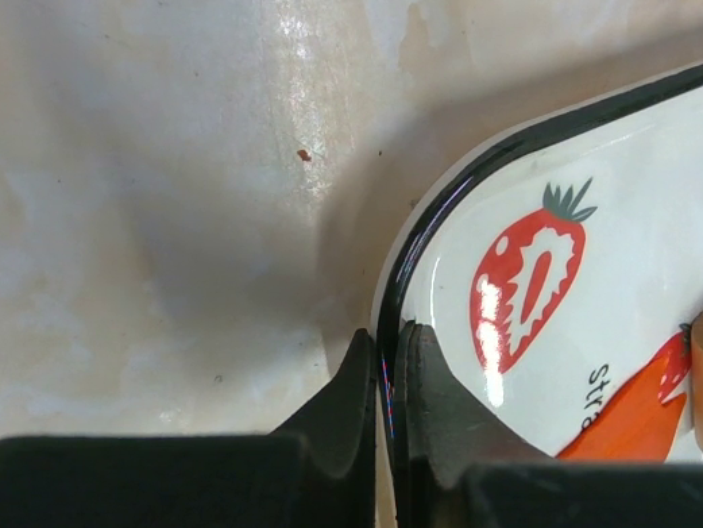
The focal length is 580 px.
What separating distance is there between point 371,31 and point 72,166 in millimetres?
62

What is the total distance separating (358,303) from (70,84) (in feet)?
0.268

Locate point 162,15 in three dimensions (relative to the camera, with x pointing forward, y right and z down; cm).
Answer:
(10.0, -3.1, -4.2)

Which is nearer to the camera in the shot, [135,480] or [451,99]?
[135,480]

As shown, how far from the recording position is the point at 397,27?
0.121 meters

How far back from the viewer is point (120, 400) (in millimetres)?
131

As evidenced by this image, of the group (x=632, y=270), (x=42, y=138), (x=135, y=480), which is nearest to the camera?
(x=135, y=480)

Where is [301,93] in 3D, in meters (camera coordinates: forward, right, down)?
(0.118, -0.010, -0.034)

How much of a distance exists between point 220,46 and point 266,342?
6.8 centimetres

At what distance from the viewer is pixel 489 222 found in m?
0.155

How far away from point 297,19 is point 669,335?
0.216m

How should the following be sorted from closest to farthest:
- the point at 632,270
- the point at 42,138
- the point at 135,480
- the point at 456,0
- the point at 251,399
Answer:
the point at 135,480
the point at 42,138
the point at 456,0
the point at 251,399
the point at 632,270

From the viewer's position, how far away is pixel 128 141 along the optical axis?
0.107m

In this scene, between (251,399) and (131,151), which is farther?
(251,399)

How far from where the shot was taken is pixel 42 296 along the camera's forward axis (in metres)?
0.113

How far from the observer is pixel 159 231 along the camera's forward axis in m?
0.118

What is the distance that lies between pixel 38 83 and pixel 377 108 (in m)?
0.064

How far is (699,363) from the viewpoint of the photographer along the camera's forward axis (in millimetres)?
254

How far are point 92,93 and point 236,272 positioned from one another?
4.6 centimetres

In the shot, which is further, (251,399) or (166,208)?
(251,399)

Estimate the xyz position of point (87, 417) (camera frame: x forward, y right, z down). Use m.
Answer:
(0.129, -0.057, 0.033)

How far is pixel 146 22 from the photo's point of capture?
99mm

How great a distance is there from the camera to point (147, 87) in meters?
0.104
